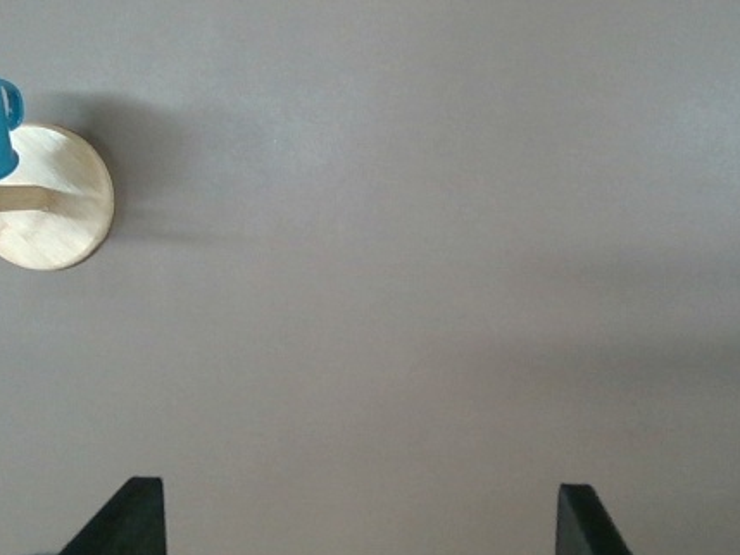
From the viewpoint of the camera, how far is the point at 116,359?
63.8 cm

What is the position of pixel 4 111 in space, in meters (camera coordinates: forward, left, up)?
(0.492, 0.264, 0.120)

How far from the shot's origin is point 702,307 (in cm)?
58.9

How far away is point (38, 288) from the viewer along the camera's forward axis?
635 mm

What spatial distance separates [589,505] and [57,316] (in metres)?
0.604

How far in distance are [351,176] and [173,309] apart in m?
0.206

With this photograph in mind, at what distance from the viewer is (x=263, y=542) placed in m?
0.652

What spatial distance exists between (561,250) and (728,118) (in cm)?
18.5

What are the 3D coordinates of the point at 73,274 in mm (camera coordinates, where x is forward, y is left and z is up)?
(630, 274, 3)

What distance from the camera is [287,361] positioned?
62.6 centimetres

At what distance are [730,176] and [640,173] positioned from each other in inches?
3.13

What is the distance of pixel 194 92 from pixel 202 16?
0.216 ft

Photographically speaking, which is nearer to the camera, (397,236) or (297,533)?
(397,236)

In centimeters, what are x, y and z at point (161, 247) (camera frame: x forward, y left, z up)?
(62.0, 19.0, 2.8)

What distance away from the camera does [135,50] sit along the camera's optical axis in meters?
0.597

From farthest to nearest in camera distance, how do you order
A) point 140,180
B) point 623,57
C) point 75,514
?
point 75,514 > point 140,180 > point 623,57

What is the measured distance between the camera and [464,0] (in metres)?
0.569

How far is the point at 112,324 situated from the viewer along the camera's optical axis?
0.634m

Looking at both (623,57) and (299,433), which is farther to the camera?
(299,433)

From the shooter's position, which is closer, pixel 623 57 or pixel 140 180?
pixel 623 57

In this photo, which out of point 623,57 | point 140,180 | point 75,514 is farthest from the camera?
point 75,514

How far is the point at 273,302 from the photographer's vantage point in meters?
0.619

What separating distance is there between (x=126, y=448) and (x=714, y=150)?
1.992ft
